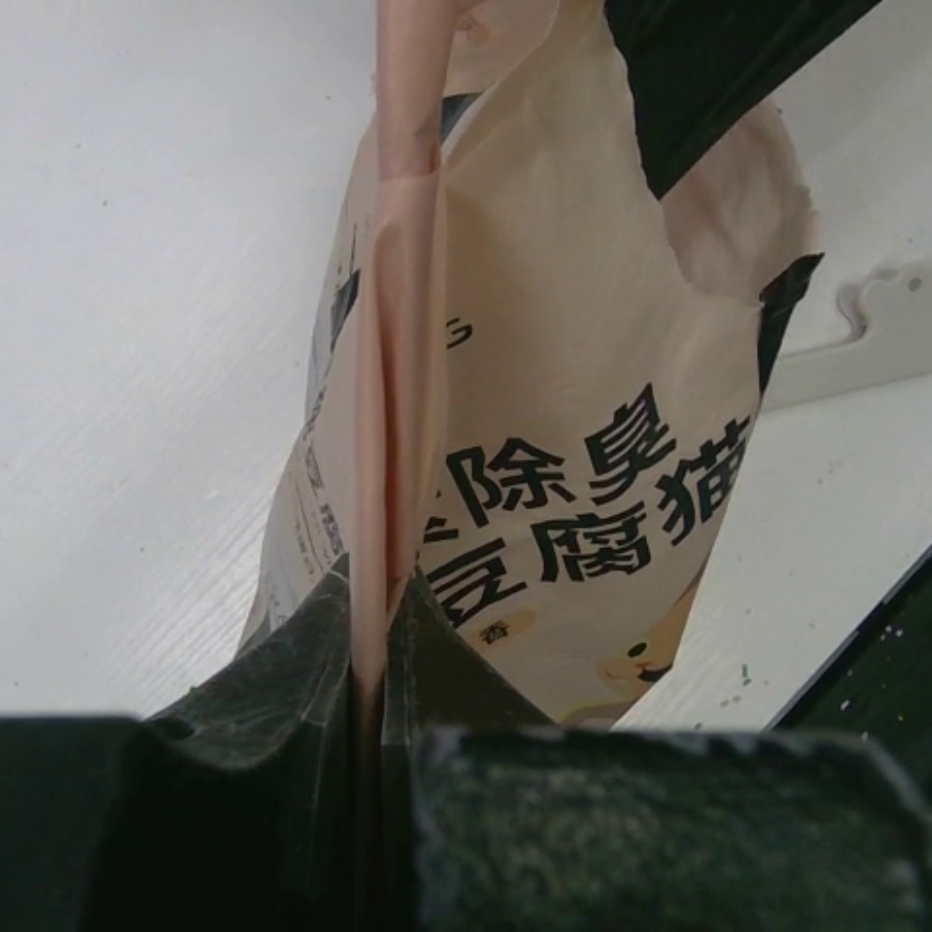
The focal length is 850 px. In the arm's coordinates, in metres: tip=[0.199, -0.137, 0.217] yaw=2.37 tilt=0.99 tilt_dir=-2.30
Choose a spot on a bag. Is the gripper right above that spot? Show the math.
Bag: at (542, 344)
Going straight down, the gripper lands at: (435, 567)
Error right in the image ≈ 0.027 m
Error up in the image ≈ 0.041 m
Image right, in the arm's axes = (cos(yaw), sin(yaw)) = (cos(2.37), sin(2.37)) = (-0.717, 0.697)
Image up, in the arm's axes = (-sin(yaw), cos(yaw)) = (-0.697, -0.717)
Move = error right * image right + error up * image up = 0.027 * (-0.717, 0.697) + 0.041 * (-0.697, -0.717) = (-0.048, -0.011) m
Target = tip + move = (0.199, -0.137) + (-0.048, -0.011) = (0.151, -0.148) m
Length of the move = sqrt((-0.048)^2 + (-0.011)^2) = 0.049 m
Lined up (within 0.02 m)? 0.049 >= 0.02, so no
